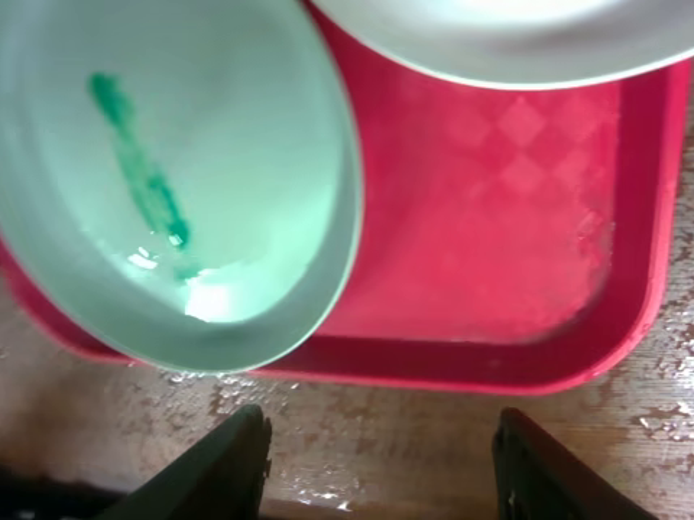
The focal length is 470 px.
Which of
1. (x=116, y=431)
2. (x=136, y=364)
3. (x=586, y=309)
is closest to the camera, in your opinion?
(x=586, y=309)

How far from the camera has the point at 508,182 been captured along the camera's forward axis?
163 mm

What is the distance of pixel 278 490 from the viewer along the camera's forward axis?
0.28 meters

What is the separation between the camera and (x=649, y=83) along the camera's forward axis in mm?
131

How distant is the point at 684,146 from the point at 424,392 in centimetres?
14.1

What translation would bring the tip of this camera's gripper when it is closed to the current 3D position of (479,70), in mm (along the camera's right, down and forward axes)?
(32, -90, 39)

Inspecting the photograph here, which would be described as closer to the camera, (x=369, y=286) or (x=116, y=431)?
(x=369, y=286)

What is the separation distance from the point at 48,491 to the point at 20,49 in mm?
317

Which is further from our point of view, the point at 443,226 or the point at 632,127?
the point at 443,226

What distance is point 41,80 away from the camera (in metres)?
0.21

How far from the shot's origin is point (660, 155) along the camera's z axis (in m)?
0.13

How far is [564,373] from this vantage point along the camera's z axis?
16.9 centimetres

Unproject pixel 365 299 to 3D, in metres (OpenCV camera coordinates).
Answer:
(0.008, 0.017, 0.202)

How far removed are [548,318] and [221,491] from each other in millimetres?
142

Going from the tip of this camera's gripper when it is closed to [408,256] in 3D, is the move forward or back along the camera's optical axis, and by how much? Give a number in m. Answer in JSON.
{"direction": "forward", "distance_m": 0.093}

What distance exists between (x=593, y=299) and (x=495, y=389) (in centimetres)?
5.0

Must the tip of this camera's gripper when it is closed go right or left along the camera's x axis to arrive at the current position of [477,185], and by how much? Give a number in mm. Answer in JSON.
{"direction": "right", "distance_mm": 42}

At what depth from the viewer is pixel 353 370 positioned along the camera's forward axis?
203mm

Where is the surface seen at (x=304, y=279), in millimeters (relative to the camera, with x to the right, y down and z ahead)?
(-18, 8, 206)

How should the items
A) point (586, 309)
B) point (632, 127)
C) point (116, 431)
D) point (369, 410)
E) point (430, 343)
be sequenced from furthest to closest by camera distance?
point (116, 431), point (369, 410), point (430, 343), point (586, 309), point (632, 127)

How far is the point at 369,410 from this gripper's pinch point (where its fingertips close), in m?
0.14

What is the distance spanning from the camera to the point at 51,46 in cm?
20.3

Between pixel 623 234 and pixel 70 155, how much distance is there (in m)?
0.24

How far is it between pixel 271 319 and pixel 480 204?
108 millimetres

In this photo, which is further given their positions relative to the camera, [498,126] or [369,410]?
[369,410]

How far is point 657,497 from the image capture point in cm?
19.2

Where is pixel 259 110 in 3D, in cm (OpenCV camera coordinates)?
(-3.4, -5.8, 18.4)
